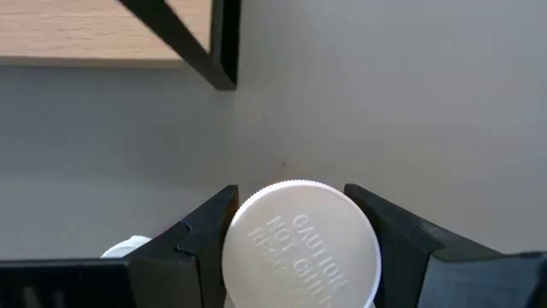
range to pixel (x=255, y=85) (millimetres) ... 159
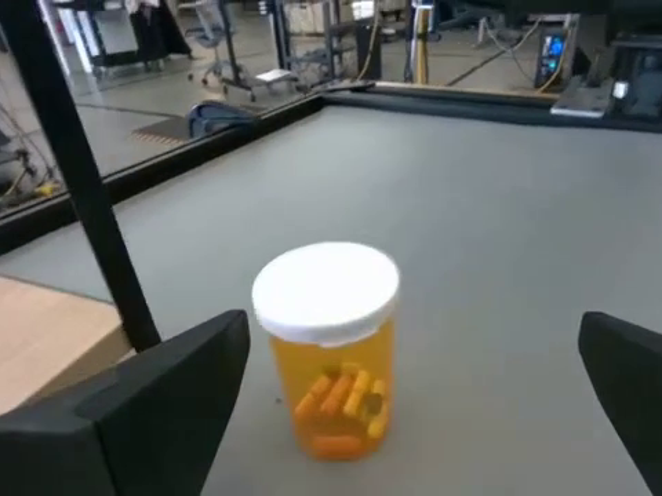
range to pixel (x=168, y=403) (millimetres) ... 76
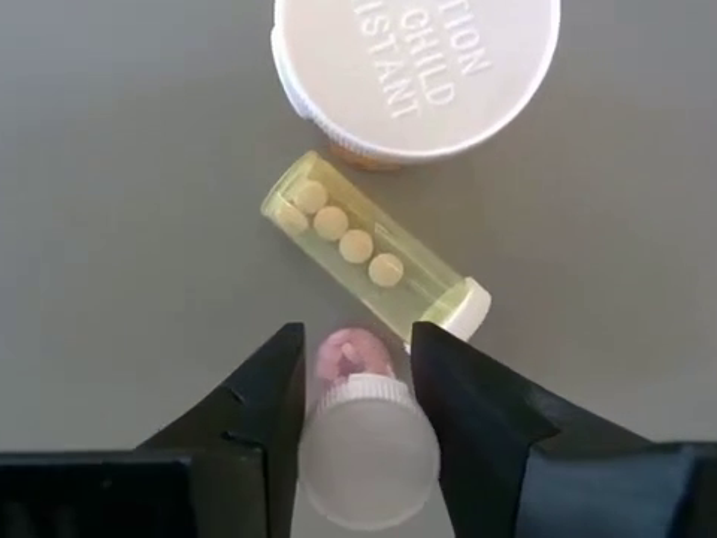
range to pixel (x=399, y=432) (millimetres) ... 83
